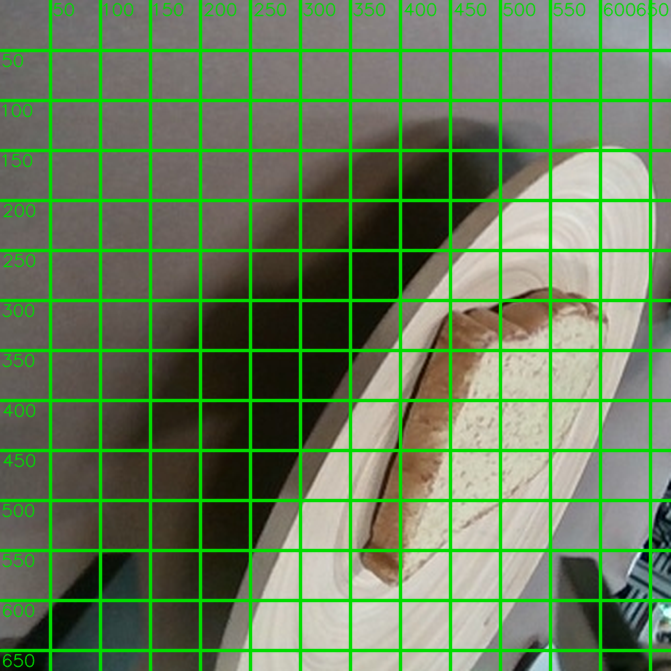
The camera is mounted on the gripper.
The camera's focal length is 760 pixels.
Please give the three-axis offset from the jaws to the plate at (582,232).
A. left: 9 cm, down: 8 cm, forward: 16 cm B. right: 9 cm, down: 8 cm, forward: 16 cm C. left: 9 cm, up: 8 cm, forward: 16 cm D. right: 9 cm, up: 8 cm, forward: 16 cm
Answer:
D
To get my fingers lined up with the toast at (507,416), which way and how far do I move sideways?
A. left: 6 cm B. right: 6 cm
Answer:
B
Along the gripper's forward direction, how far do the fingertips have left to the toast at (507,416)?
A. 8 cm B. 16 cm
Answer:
B
